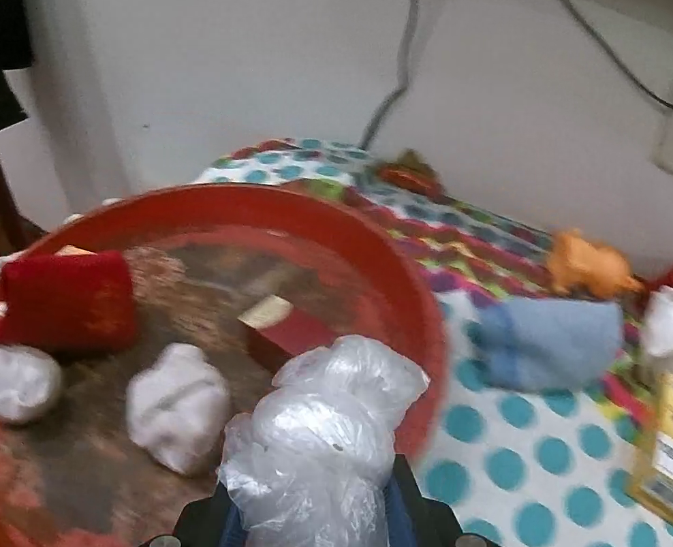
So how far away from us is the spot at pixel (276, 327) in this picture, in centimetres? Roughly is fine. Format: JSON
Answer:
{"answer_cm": 22}
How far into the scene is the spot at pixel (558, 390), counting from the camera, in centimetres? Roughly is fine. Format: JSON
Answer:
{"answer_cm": 23}
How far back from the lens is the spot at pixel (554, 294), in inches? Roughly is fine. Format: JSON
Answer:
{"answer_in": 12}
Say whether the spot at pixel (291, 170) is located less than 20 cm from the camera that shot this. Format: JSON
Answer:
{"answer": false}
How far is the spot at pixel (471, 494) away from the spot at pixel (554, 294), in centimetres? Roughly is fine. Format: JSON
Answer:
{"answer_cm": 19}
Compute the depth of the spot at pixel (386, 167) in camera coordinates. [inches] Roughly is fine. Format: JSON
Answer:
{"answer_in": 17}
